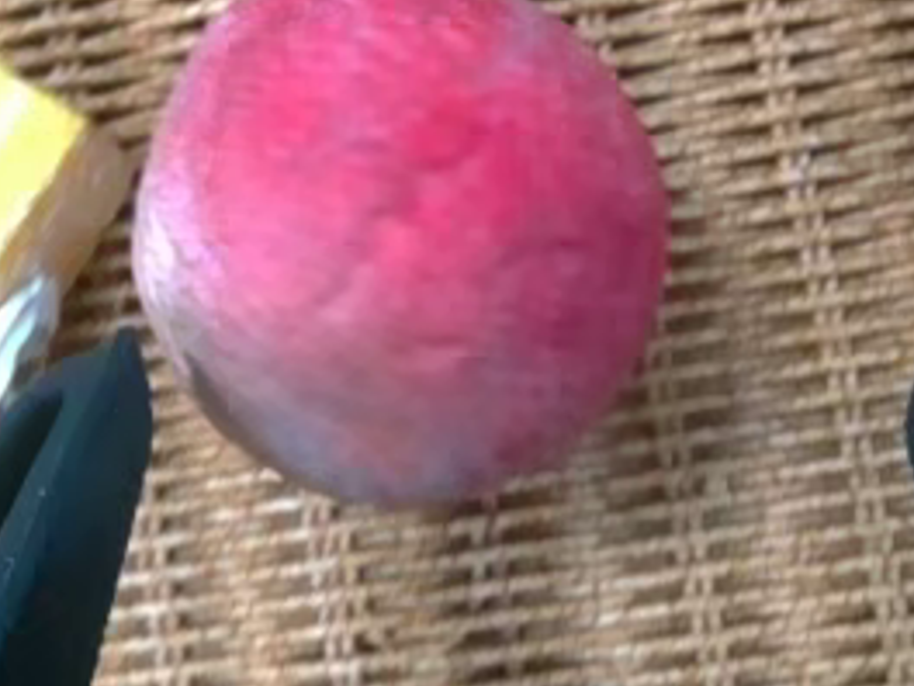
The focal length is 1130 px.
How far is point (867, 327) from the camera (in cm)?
18.1
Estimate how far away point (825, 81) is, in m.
0.184
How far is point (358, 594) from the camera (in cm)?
18.2
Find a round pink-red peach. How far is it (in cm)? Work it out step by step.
Pixel: (399, 216)
Endpoints: (159, 114), (643, 356)
Apparent span = √((643 - 159)² + (356 - 114)²) = 541 px
True span ≈ 6.2 cm
Distance = focal length · true span / apparent span = 1130 · 6.2 / 541 = 13.0 cm
